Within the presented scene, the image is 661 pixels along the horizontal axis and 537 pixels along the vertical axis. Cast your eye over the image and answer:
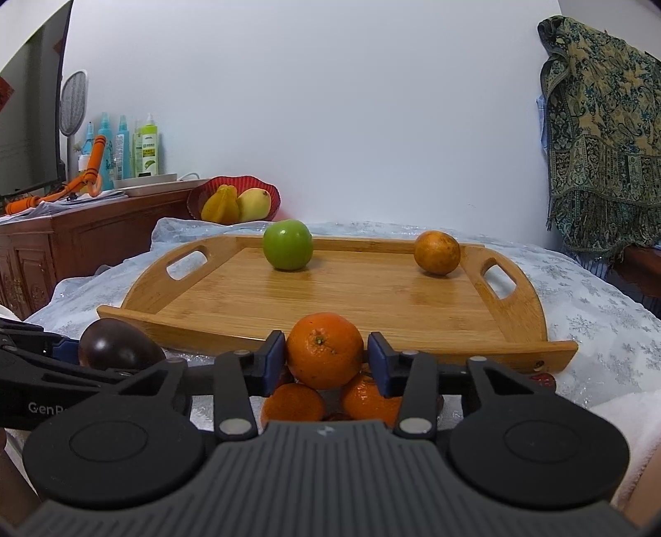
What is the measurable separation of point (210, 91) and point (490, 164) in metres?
0.812

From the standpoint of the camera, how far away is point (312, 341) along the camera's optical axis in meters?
0.132

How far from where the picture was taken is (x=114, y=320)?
0.161 m

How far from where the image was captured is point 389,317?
25.1 cm

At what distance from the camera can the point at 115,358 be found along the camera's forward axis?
14.0cm

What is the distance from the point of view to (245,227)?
1.841 ft

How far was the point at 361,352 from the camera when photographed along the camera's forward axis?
0.449ft

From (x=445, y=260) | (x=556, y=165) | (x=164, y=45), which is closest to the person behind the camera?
(x=445, y=260)

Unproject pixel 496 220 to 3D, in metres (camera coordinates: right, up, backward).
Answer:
(0.436, 0.124, -0.721)

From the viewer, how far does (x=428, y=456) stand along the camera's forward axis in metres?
0.047

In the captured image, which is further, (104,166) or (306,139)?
(306,139)

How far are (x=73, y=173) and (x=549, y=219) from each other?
138.7cm

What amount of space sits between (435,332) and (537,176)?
2.311 ft

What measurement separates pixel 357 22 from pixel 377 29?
0.059 metres

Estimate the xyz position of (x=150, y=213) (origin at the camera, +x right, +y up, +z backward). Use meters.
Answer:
(-0.377, 0.114, -0.563)

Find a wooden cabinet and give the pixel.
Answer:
(61, 239)

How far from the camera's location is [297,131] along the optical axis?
75.3 centimetres

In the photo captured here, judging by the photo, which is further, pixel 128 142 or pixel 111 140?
pixel 128 142
